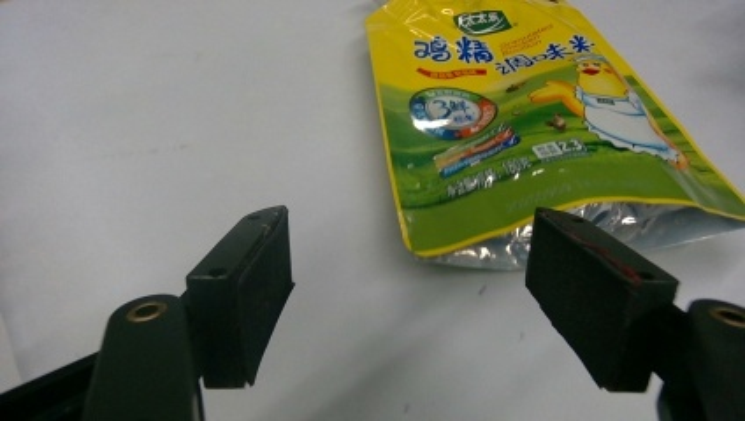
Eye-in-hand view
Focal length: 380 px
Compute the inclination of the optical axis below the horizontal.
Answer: about 58°
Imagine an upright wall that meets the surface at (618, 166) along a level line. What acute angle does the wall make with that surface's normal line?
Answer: about 5°
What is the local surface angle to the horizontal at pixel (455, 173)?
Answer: about 25°
